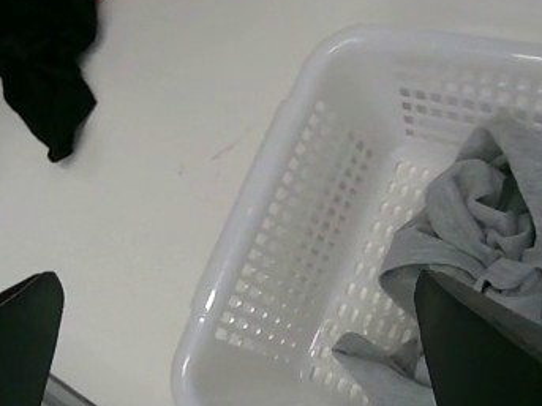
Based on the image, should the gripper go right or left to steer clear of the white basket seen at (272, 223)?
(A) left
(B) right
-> (A) left
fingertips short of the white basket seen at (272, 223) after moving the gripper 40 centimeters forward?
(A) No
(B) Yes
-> (A) No
